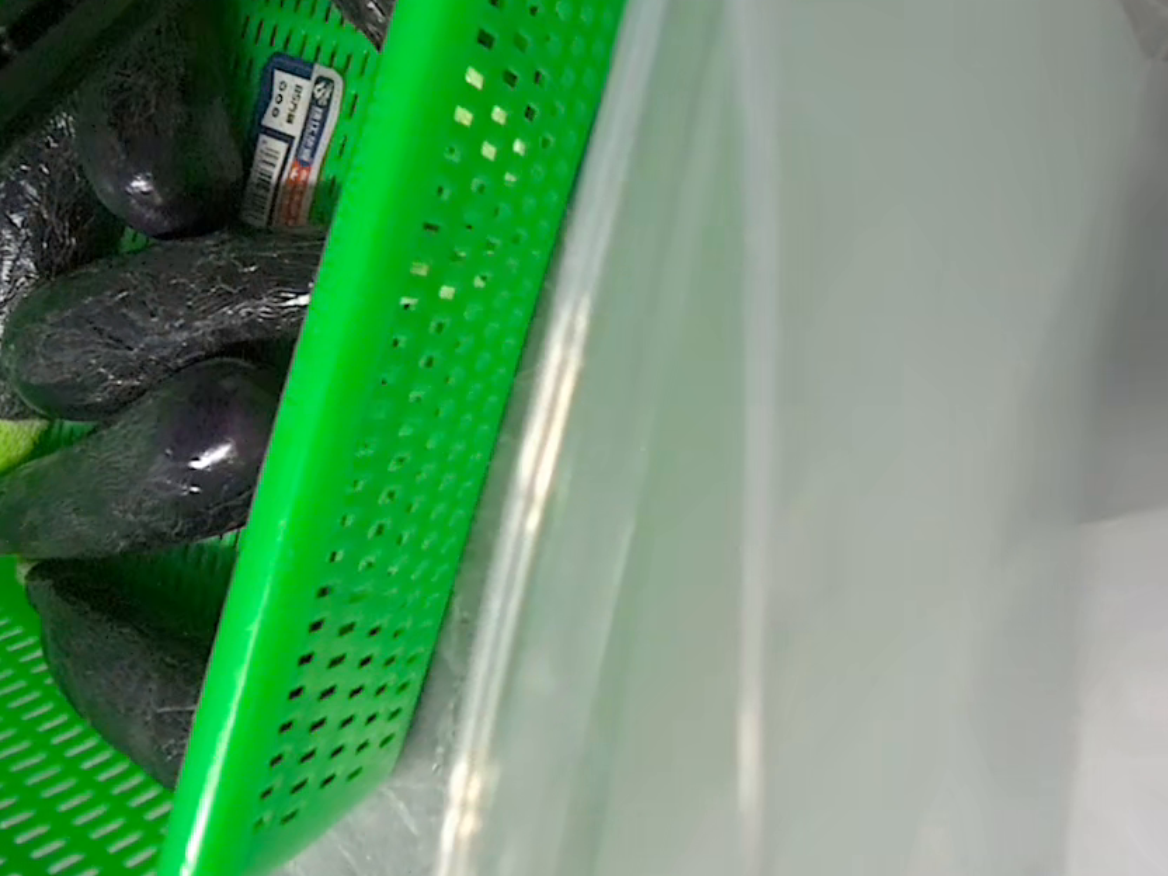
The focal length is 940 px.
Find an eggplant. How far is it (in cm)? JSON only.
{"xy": [104, 330], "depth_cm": 26.6}
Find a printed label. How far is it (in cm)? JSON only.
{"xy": [301, 91], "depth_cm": 28.5}
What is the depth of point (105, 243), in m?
0.302
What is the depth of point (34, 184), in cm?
28.8
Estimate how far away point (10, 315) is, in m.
0.294
